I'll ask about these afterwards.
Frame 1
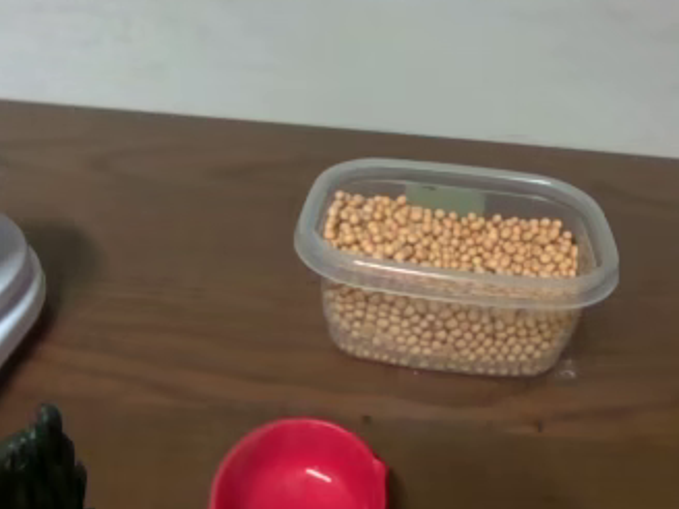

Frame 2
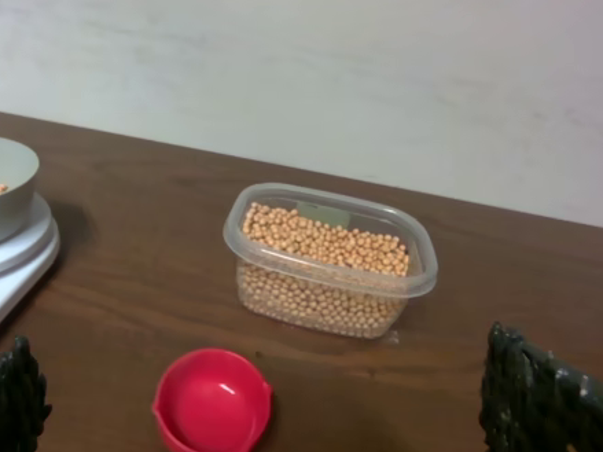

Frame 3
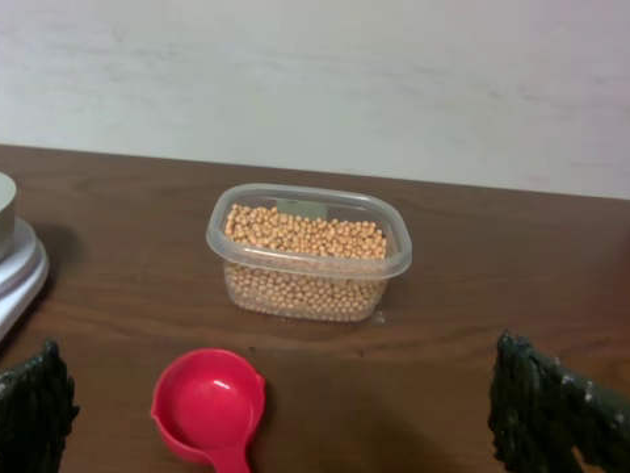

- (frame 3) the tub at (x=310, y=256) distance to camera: 30.3 cm.
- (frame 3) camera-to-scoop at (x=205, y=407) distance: 25.6 cm.
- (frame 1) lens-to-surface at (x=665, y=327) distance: 38.4 cm.
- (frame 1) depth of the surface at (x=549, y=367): 34.3 cm.
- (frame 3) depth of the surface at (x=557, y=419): 7.3 cm.
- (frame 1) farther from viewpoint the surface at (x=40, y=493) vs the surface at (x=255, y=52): The surface at (x=255, y=52).
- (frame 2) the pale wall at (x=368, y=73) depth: 56.4 cm.
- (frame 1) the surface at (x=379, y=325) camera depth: 33.1 cm.
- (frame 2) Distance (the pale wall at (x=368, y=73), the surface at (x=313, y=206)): 25.1 cm.
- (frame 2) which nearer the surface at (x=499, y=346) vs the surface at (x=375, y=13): The surface at (x=499, y=346).
